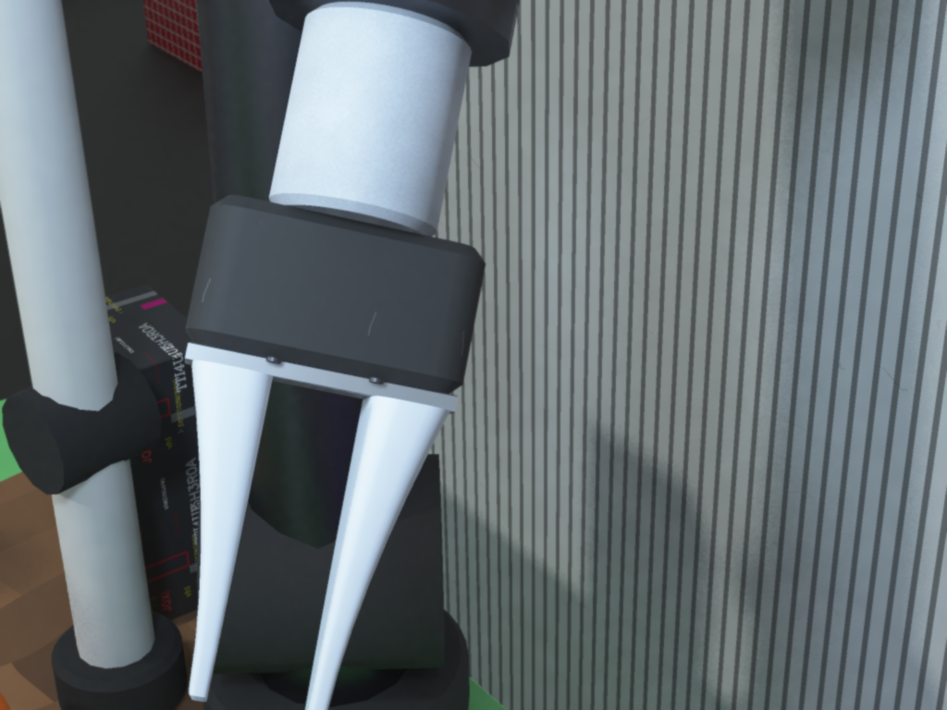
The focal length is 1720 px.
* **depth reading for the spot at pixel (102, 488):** 847 mm
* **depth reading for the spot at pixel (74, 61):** 4316 mm
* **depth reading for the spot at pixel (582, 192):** 1070 mm
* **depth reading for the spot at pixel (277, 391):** 795 mm
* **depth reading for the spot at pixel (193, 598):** 992 mm
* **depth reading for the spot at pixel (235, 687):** 886 mm
